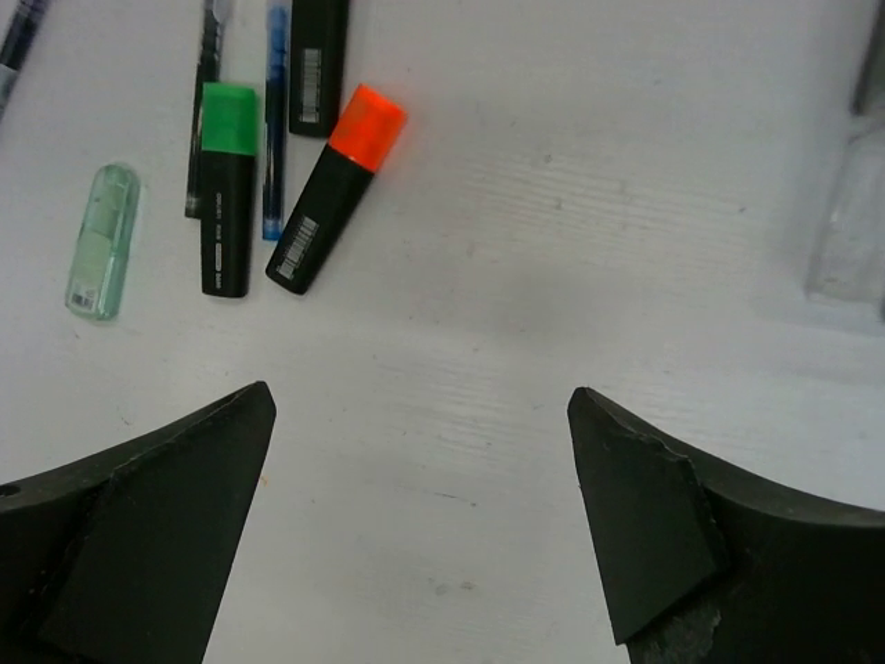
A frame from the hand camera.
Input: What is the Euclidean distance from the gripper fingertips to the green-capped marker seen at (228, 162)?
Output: approximately 7.3 inches
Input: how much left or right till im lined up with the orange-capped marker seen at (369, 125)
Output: 1.1 inches left
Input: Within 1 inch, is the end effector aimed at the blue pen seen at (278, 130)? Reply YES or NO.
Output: NO
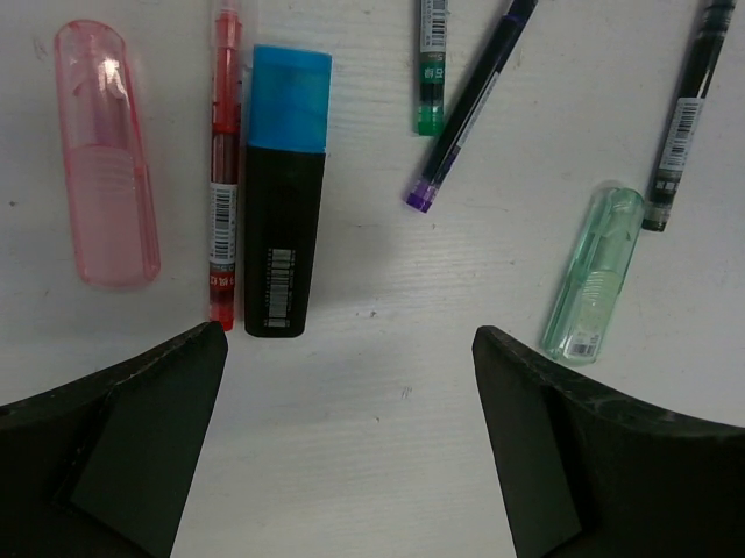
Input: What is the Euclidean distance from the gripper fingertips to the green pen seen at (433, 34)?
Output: approximately 4.3 inches
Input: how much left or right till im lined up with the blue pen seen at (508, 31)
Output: 2.3 inches right
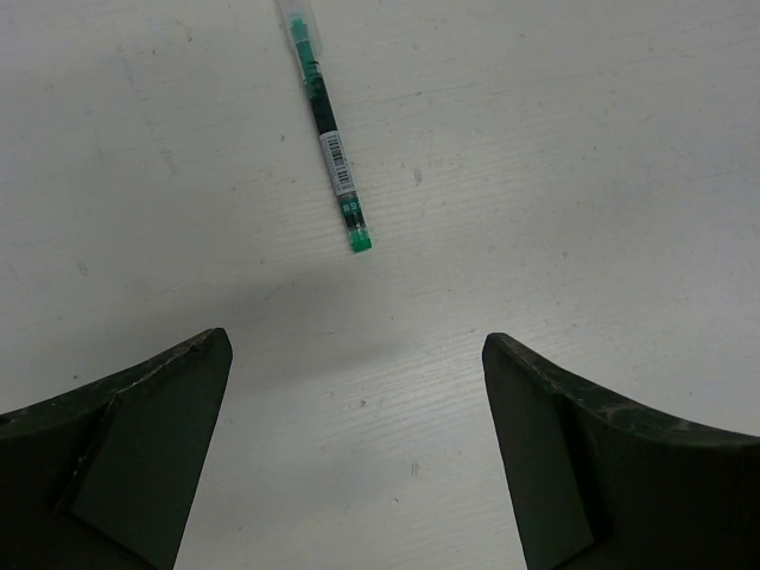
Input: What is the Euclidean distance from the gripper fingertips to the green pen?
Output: approximately 4.5 inches
